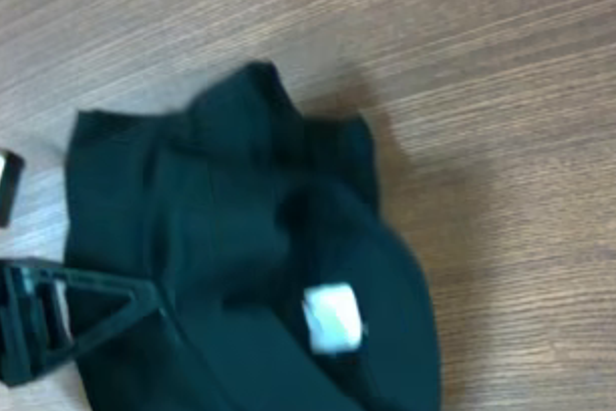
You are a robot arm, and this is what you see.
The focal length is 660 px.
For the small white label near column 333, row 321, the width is 24 mm.
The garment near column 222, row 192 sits 263 mm from the camera.
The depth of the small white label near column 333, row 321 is 285 mm.
